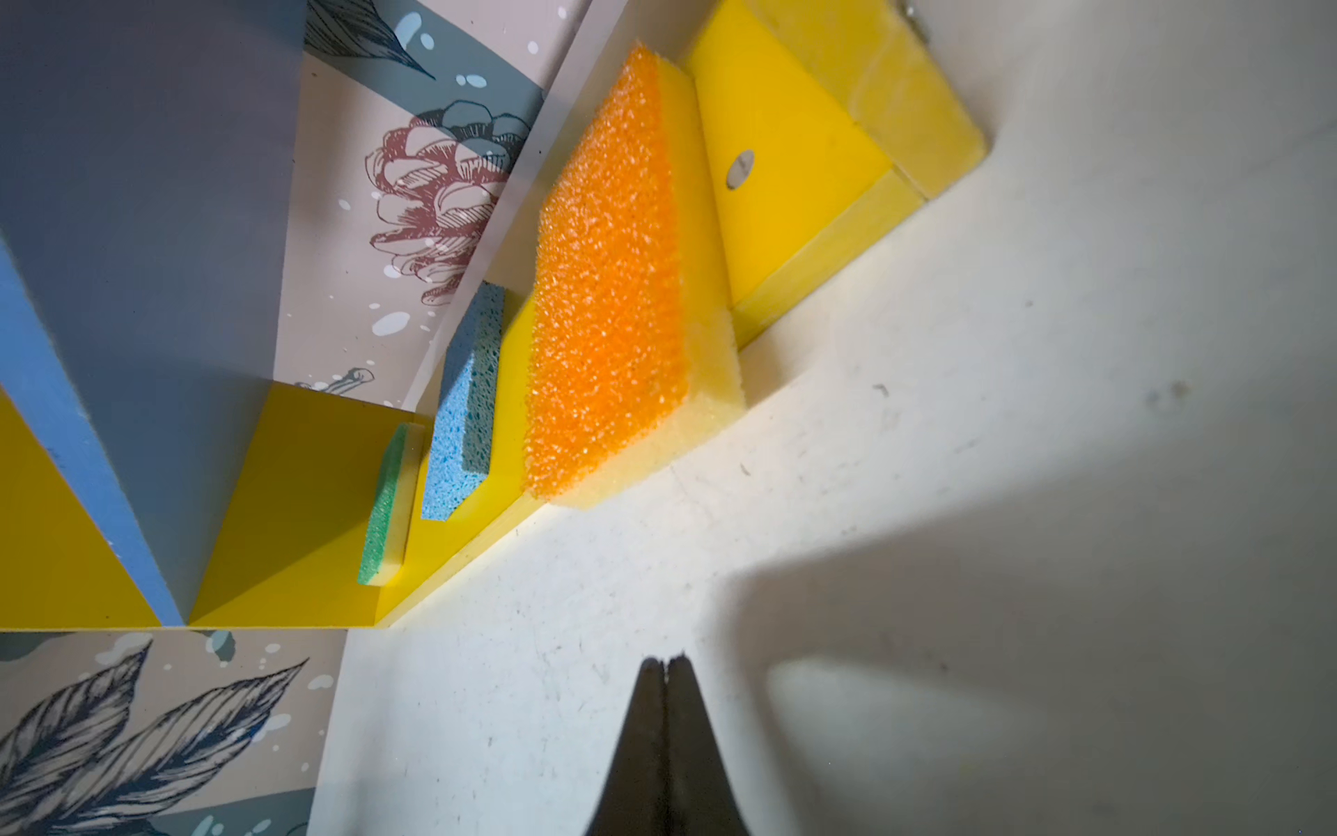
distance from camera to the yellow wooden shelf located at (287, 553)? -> 39.5 cm
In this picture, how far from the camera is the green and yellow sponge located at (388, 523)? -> 36.9 cm
